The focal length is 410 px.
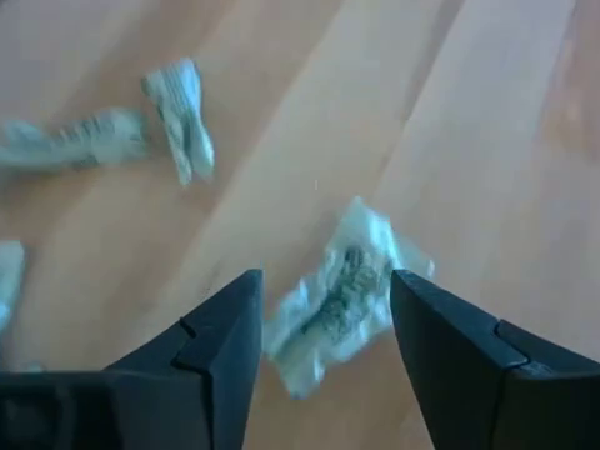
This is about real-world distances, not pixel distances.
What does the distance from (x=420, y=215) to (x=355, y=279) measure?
0.110 feet

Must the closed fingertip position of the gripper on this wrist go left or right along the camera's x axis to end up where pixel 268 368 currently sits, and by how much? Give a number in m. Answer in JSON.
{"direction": "left", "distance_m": 0.019}

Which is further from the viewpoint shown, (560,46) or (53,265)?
(560,46)

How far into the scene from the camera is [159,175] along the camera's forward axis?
143 mm

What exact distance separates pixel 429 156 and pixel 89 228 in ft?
0.393

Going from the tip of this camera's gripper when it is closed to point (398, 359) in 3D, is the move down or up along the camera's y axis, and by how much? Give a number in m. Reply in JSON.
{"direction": "down", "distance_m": 0.021}

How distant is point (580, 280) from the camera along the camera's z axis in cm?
12.7

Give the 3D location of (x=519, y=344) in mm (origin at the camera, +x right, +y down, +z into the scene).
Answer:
(37, 20, 68)

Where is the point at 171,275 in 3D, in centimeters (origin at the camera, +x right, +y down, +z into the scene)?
(-4.1, 1.6, 12.9)

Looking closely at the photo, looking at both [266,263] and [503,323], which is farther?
[266,263]

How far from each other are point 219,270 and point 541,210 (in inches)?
4.29

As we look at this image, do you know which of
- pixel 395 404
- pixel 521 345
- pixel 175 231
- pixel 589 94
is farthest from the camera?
pixel 589 94

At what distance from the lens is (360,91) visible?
6.14 inches

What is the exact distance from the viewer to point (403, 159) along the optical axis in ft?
0.474

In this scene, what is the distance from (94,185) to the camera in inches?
5.56

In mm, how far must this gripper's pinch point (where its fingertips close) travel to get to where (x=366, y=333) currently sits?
18

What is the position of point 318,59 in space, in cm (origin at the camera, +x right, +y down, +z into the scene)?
(0.7, -6.6, 16.2)

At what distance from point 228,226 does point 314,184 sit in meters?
0.033

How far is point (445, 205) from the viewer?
5.41 inches

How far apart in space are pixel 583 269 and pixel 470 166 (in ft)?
0.157

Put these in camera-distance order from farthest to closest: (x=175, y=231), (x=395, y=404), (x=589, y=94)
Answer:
(x=589, y=94) > (x=175, y=231) > (x=395, y=404)

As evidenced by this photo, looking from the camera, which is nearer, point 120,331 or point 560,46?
point 120,331

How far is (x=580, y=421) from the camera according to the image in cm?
4.8

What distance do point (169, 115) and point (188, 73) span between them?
25 mm

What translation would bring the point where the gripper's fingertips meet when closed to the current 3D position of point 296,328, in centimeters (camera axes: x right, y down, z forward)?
(-1.1, 1.1, 0.6)

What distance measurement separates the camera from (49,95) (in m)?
0.157

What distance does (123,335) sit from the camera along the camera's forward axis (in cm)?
12.2
